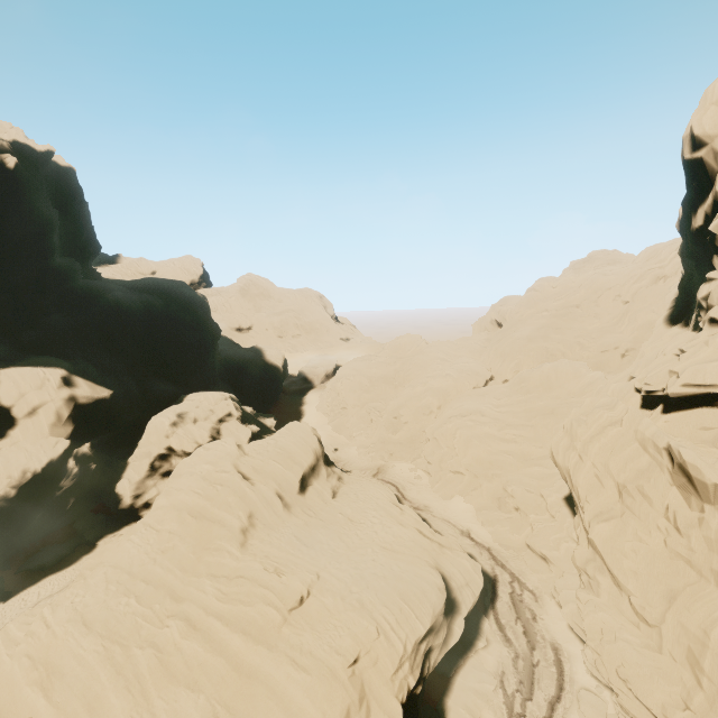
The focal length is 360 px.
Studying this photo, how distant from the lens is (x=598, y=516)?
1797 centimetres

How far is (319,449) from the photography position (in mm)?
33500

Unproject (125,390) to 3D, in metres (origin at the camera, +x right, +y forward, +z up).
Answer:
(-30.16, 46.28, -4.12)

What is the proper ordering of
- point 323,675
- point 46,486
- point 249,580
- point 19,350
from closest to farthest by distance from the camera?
1. point 323,675
2. point 249,580
3. point 46,486
4. point 19,350

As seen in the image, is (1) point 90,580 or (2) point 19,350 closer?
(1) point 90,580

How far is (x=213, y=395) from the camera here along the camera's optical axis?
4844cm

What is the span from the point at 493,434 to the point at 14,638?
4039 centimetres

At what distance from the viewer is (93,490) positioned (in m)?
38.5

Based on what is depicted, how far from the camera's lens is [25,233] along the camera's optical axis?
135ft

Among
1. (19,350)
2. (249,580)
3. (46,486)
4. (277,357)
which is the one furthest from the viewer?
(277,357)

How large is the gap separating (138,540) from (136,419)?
27271mm

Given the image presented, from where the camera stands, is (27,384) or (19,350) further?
(19,350)

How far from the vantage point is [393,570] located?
71.8ft

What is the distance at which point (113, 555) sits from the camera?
23.8 m

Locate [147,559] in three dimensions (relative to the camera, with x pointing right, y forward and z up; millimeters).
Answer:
(-13456, 22844, -12743)

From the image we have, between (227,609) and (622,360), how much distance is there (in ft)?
157

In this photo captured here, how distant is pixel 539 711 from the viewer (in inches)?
850

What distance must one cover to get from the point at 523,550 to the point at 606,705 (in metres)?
11.4

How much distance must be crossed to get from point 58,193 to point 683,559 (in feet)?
238

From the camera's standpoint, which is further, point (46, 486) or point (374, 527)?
point (46, 486)

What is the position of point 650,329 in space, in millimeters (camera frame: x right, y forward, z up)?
(34186, 42156, 3491)

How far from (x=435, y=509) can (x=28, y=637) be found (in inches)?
1302

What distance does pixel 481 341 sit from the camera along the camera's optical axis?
202 ft
